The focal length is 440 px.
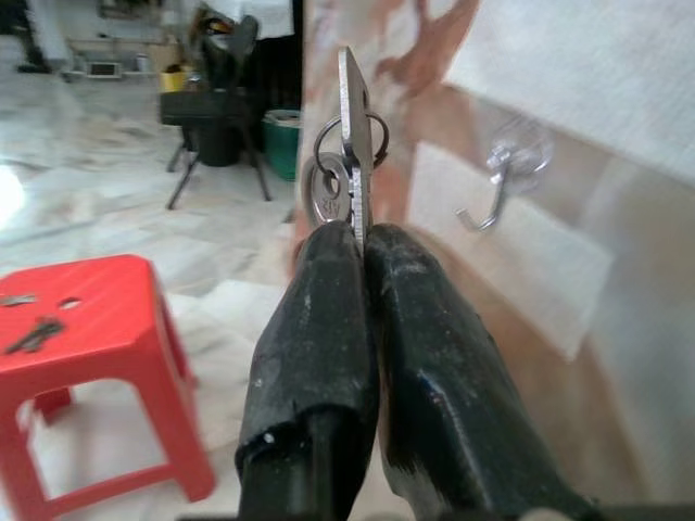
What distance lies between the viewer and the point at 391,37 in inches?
8.09

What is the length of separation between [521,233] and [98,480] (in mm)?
1043

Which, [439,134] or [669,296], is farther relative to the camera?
[439,134]

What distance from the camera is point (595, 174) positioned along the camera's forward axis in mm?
110

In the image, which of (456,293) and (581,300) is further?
(581,300)

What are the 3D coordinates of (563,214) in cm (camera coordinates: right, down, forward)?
(6.1, -1.2, 12.1)

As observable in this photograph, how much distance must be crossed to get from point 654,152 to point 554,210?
0.099 ft

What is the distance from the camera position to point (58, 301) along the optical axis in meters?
0.711

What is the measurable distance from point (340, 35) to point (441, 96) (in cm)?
12.4

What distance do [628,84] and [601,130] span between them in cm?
1.2

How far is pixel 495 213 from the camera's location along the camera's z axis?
0.145 m

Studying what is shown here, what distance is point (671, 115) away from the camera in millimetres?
92

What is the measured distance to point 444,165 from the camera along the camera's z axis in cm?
17.2

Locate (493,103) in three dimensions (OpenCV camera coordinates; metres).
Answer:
(0.050, -0.051, 0.143)

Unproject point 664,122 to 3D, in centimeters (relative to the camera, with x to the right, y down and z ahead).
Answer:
(7.0, -3.0, 9.4)

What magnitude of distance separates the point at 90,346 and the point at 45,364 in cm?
5.8

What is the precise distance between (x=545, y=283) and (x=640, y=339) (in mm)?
30

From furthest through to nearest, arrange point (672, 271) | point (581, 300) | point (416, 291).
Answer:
point (581, 300) → point (672, 271) → point (416, 291)

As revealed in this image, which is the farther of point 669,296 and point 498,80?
point 498,80

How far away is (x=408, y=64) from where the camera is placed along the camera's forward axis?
192 millimetres

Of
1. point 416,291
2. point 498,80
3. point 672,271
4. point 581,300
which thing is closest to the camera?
point 416,291

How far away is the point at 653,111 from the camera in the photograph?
96 millimetres

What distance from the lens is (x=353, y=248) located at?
3.12 inches
